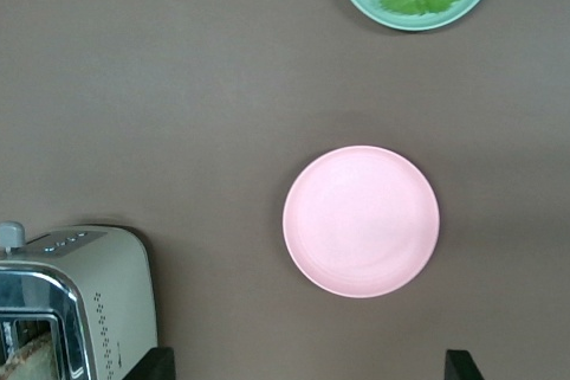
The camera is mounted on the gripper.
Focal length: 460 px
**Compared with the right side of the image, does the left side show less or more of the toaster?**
More.

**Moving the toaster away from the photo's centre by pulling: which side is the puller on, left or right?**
Left.

